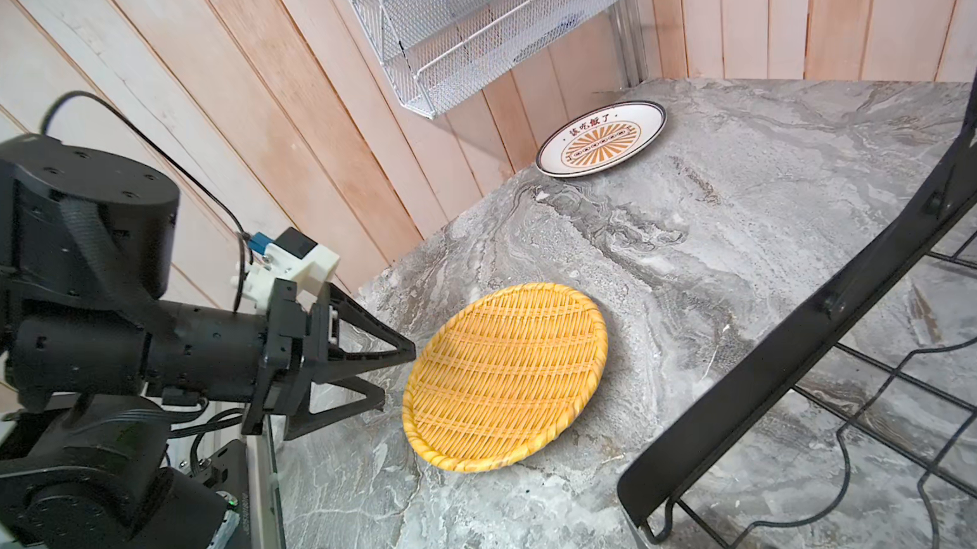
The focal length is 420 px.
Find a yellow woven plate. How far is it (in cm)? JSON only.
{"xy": [505, 375], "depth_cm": 35.0}
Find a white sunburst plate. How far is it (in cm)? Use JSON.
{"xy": [611, 132], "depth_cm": 59.7}
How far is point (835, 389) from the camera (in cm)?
25.4
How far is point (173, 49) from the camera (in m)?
0.453
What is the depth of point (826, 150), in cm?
40.8
